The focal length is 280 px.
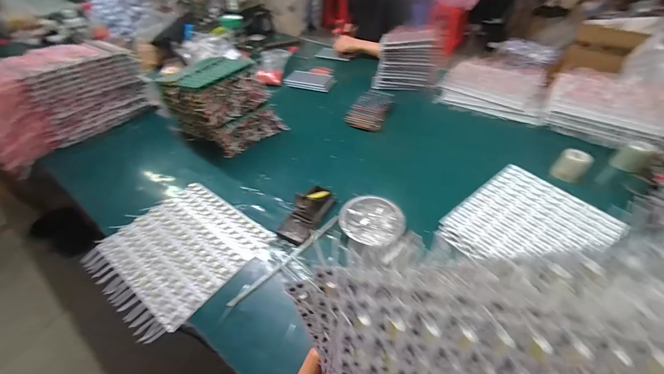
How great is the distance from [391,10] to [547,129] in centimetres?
84.8

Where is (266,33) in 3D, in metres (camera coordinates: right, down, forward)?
(-0.335, -0.785, 1.428)

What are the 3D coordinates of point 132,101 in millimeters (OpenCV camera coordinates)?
(-711, -306, 997)

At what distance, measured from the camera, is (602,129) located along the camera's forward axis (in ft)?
2.595

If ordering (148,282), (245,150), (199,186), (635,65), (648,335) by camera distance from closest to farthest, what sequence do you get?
(648,335) → (148,282) → (199,186) → (245,150) → (635,65)

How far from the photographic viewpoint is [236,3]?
132.6 cm

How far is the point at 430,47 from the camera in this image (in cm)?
96.1

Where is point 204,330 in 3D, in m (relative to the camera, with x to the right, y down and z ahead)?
(-0.215, 0.243, 0.474)

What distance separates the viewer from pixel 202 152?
2.649 feet

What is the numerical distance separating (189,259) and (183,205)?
0.537 feet

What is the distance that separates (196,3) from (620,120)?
1733 millimetres

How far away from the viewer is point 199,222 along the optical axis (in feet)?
2.083

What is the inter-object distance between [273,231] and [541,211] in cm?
58.0

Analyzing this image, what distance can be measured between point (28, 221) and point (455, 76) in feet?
7.641

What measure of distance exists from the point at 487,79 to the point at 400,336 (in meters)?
1.101

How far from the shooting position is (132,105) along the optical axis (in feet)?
3.287

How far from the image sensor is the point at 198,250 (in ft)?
1.907

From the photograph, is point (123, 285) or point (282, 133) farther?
point (282, 133)

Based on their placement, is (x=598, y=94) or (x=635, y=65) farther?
(x=635, y=65)

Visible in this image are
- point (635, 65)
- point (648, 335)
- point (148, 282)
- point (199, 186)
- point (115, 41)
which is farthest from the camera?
point (635, 65)

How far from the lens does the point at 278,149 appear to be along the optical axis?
2.768 feet

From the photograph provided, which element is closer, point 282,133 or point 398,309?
point 398,309

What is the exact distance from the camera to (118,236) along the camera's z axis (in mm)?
616
